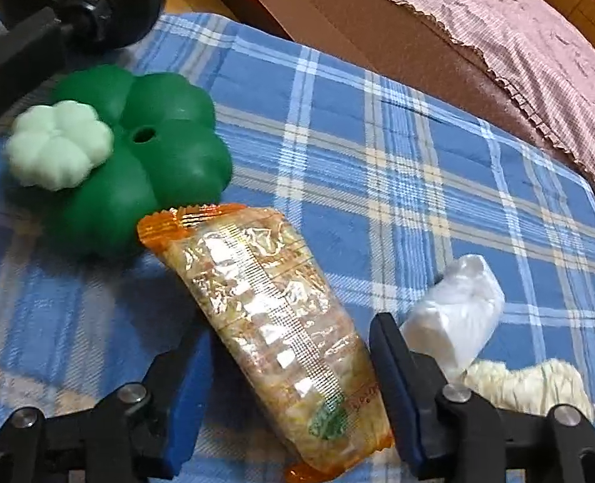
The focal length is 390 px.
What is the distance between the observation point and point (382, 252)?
17.9 centimetres

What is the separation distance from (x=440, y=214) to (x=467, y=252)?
0.088ft

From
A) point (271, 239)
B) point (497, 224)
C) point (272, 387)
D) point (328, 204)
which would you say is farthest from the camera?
point (497, 224)

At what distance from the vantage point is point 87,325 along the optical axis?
0.119 metres

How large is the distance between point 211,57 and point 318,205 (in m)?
0.115

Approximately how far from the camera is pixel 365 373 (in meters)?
0.114

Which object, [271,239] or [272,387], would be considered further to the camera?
[271,239]

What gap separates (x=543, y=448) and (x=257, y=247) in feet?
0.323

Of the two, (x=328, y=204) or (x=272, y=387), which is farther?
(x=328, y=204)

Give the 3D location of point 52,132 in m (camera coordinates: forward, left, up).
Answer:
(0.105, 0.081, 0.035)

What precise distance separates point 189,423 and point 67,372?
60 mm

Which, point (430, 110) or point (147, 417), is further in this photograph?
point (430, 110)

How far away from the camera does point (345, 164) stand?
0.653 ft

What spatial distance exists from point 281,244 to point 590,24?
316.0 centimetres

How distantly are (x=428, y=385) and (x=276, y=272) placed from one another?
2.25 inches

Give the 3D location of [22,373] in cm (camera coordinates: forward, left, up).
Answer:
(10.2, 9.5, -4.7)

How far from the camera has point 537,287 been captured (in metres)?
0.206

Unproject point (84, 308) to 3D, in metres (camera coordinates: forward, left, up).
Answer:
(0.122, 0.076, -0.025)

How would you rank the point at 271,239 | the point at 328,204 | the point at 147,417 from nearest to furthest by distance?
the point at 147,417 < the point at 271,239 < the point at 328,204

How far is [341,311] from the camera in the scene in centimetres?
12.1

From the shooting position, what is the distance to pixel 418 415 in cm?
7.5

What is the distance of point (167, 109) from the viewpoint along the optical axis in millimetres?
144

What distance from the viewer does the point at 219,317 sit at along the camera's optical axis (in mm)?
106
